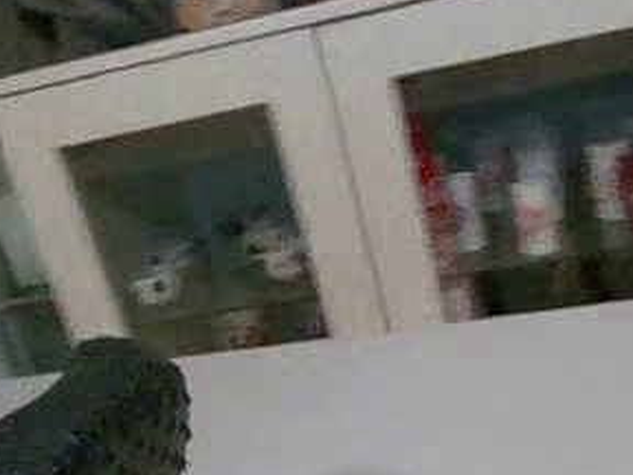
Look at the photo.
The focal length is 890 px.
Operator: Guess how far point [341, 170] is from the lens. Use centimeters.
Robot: 91.0cm
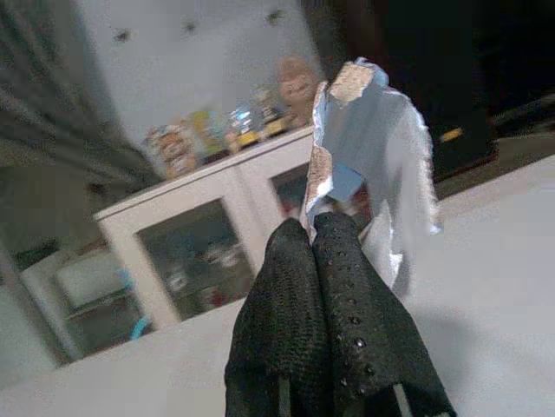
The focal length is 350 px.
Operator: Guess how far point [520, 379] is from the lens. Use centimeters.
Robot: 23.1cm
